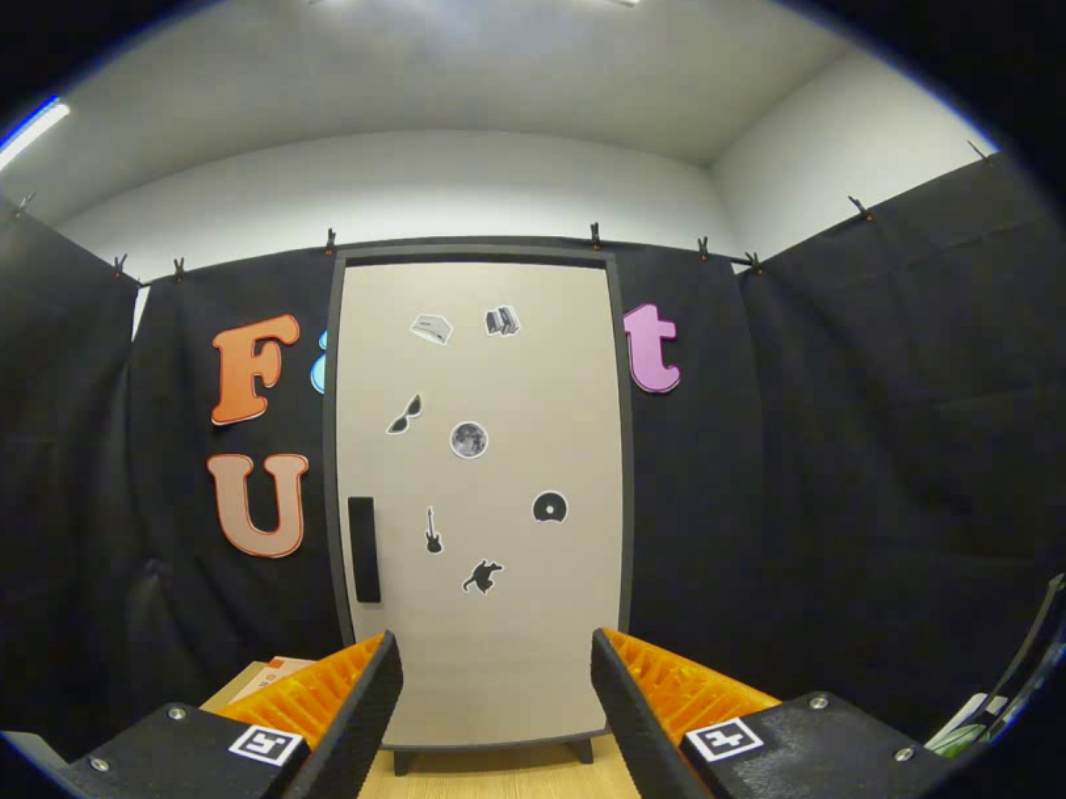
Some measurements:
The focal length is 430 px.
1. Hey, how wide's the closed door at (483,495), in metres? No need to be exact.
0.36 m
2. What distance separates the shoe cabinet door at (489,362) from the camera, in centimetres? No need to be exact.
53 cm
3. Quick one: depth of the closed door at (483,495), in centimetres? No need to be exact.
52 cm
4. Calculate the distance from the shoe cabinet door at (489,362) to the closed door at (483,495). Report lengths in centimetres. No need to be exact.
19 cm
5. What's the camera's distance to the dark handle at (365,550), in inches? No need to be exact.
19 in
